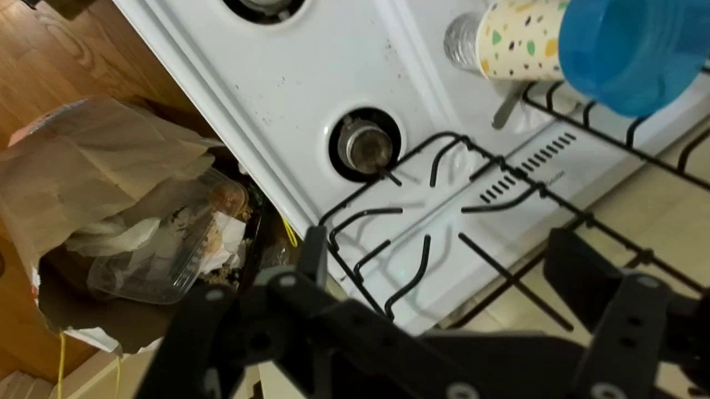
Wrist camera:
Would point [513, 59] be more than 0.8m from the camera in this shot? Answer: no
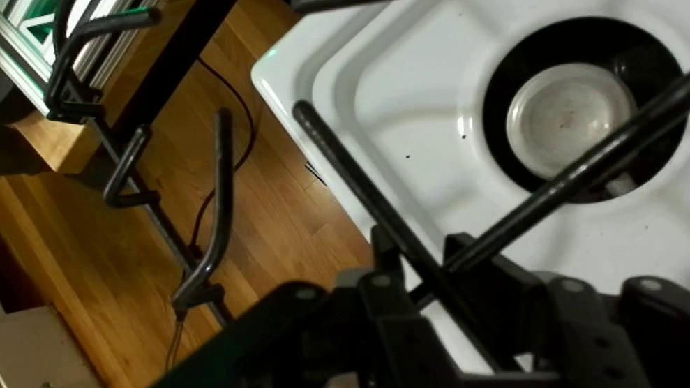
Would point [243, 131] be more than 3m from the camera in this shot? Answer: no
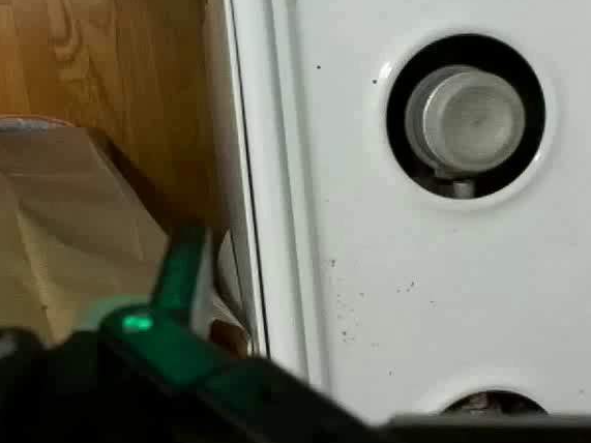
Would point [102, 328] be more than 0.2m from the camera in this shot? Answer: no
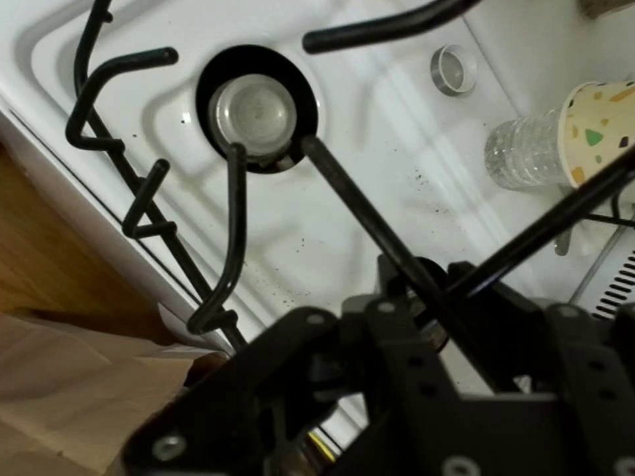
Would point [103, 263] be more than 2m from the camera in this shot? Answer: no
